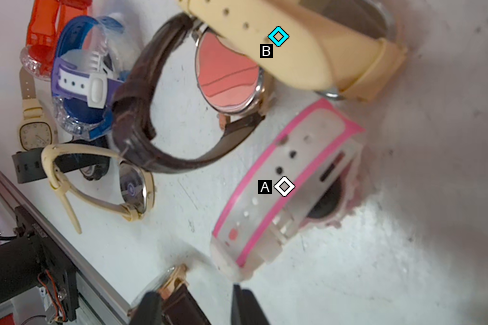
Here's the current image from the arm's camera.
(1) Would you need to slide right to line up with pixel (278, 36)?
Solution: yes
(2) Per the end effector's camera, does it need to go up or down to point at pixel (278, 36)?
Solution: up
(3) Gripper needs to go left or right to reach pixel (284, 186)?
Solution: right
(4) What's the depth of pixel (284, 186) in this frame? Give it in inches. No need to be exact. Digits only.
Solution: 4
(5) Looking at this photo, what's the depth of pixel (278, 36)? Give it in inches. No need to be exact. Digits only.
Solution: 3
